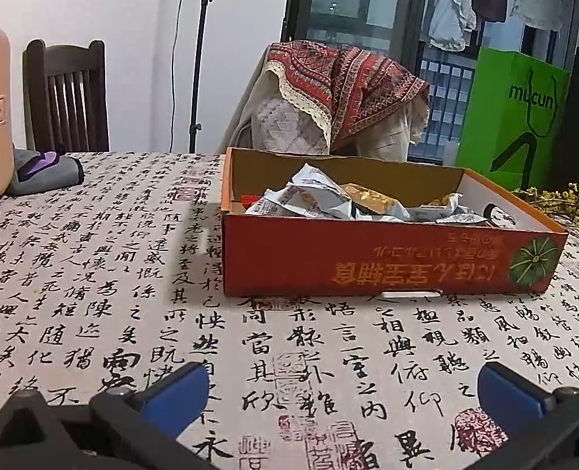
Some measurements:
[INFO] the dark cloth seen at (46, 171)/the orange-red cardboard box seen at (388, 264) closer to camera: The orange-red cardboard box
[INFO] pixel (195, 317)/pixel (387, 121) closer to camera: Pixel (195, 317)
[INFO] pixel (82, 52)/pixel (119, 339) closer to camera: Pixel (119, 339)
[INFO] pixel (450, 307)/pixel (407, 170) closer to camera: Pixel (450, 307)
